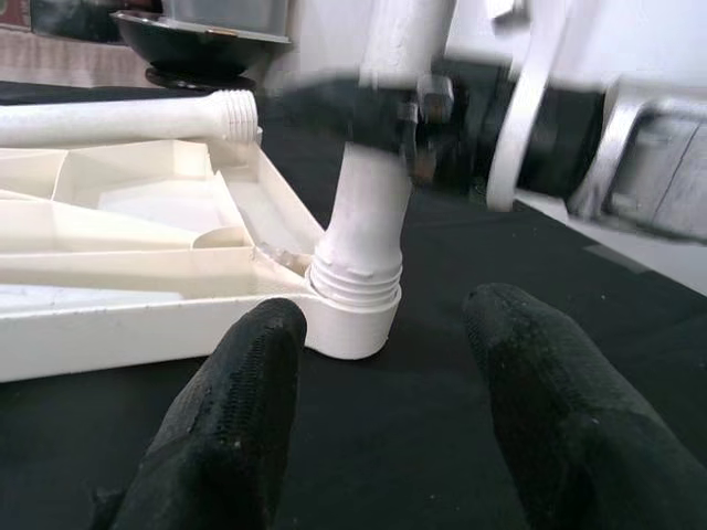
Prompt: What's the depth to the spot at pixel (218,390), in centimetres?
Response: 6.7 centimetres

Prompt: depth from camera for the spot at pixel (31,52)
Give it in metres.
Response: 1.024 metres

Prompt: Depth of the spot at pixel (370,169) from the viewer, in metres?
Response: 0.218 metres

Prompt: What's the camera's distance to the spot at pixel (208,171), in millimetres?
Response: 429 millimetres

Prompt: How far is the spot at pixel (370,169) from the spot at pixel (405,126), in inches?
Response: 1.3 inches

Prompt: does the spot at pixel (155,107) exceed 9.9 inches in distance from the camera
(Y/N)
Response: Y

